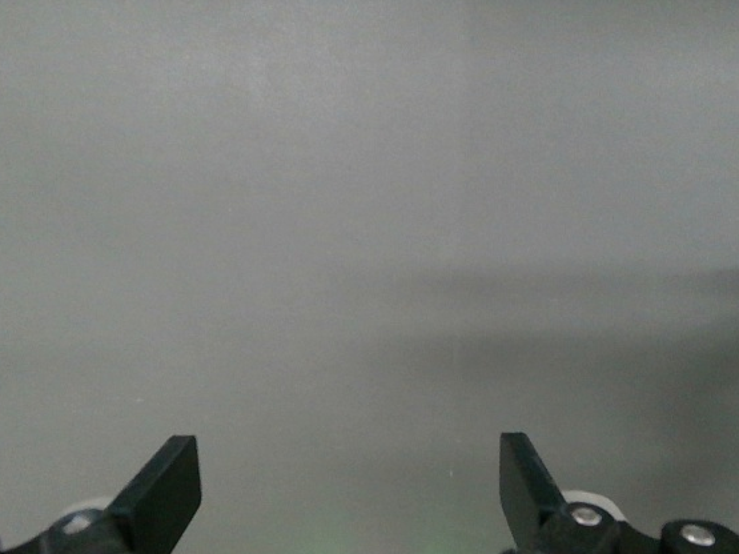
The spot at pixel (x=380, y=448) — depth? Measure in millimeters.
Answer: 624
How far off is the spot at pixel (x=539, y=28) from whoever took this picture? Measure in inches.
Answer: 19.9
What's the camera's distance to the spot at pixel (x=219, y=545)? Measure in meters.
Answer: 0.667
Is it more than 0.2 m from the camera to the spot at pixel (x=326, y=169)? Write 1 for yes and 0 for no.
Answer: 1
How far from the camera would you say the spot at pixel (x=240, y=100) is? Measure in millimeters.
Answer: 533
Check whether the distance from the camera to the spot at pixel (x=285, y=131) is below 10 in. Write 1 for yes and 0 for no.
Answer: 0
